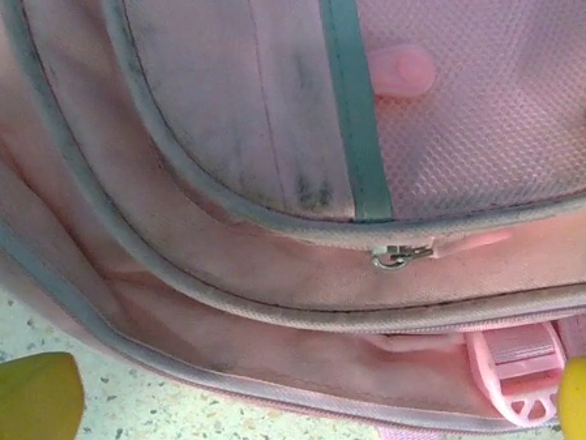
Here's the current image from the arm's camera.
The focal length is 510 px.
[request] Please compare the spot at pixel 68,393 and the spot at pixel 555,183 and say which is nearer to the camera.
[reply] The spot at pixel 68,393.
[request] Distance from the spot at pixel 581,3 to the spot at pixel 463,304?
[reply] 90 millimetres.
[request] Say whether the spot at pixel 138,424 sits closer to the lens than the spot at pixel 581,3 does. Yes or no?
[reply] No.
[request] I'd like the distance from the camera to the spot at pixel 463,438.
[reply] 229 millimetres.
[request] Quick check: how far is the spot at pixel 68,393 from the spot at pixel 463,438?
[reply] 191 millimetres.
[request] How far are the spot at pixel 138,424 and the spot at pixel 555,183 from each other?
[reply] 177 millimetres.
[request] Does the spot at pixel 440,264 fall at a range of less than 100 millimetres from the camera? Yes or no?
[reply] No.
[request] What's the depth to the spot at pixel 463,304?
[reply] 140 millimetres.
